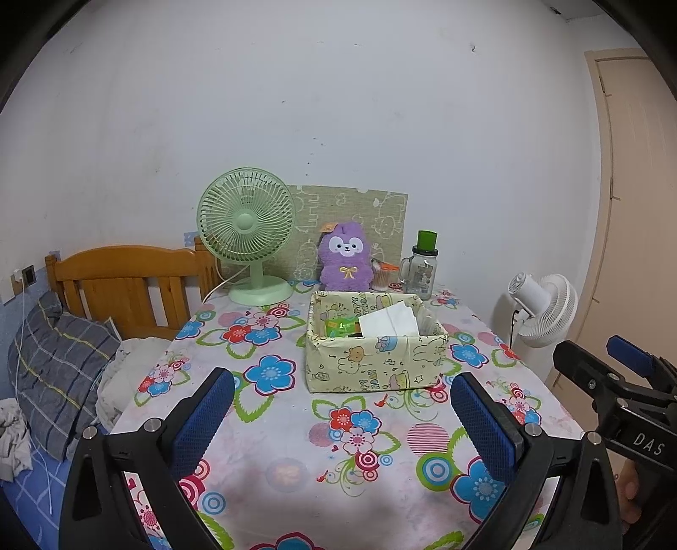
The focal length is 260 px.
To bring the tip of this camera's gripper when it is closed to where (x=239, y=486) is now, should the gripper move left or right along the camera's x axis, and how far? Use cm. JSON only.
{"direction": "left", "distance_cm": 10.8}

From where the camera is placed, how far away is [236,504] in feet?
0.606

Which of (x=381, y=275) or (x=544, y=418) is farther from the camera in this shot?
(x=381, y=275)

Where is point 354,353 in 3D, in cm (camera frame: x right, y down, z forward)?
(1.7, 7.4, 32.7)

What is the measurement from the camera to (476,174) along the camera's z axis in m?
0.711

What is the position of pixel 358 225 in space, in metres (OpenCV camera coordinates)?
(0.049, -0.202, 0.732)

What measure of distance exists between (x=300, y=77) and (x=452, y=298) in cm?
80.2

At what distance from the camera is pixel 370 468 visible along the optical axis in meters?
0.248

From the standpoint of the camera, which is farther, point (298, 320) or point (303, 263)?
point (303, 263)

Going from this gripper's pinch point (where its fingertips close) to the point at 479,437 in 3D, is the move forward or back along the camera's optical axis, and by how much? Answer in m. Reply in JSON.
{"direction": "back", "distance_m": 0.052}

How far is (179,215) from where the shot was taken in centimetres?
66.3

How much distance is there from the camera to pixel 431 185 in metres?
0.719

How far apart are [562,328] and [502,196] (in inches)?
19.68

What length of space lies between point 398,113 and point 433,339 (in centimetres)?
66.5

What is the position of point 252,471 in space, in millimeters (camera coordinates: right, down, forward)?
(-98, 194, 228)

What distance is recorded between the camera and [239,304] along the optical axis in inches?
23.97

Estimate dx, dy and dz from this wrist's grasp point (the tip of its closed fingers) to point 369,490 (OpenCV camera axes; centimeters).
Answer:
(3.0, 17.2, 8.9)

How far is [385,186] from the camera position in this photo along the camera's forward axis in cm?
71.2

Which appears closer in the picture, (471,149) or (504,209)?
(471,149)

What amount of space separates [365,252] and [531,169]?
2.469 feet

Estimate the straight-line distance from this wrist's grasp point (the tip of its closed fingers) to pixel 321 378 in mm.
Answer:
223

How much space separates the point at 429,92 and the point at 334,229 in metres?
0.548

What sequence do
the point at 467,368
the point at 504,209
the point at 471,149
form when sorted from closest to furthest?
the point at 467,368 < the point at 471,149 < the point at 504,209

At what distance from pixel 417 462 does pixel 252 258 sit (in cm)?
50.5

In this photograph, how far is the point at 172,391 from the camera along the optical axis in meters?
0.319

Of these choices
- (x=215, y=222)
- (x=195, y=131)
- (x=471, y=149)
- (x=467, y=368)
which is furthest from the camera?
(x=471, y=149)

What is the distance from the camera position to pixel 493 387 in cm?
37.1
